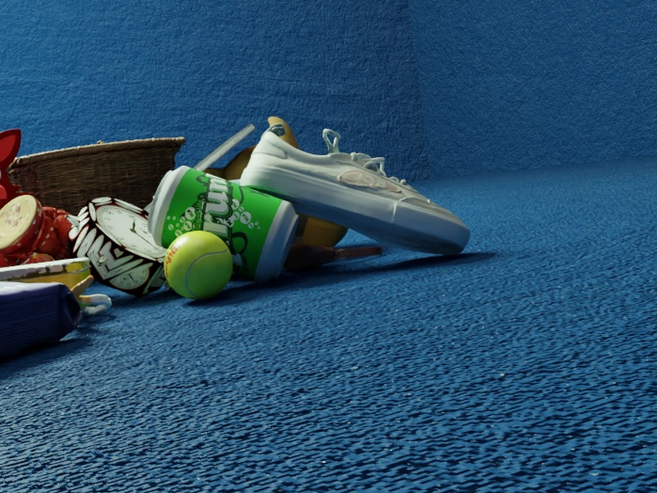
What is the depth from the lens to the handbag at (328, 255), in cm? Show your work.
Edge pixels: (288, 253), (382, 253)
Physical span parallel to the image plane ≈ 10.6 cm
Span in pixels = 382 − 288 = 94 px
Focal length ≈ 860 px
Depth = focal length × physical span / span in pixels = 860 × 10.6 / 94 = 97.0 cm
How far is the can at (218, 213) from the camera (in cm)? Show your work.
Edge pixels: (153, 197), (290, 248)
Physical span parallel to the image plane ≈ 14.9 cm
Span in pixels = √((290 − 153)² + (248 − 197)²) = 146 px
Depth = focal length × physical span / span in pixels = 860 × 14.9 / 146 = 87.8 cm
